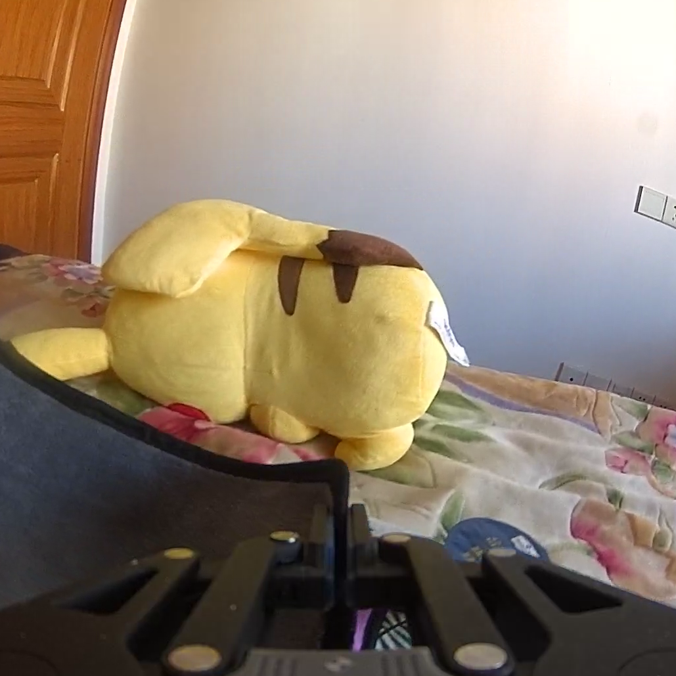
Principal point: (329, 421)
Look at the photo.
Input: xyz of the yellow plush toy relative to the camera, in cm, axes x forward, y right, z up.
Output: (45.8, -3.8, 7.0)
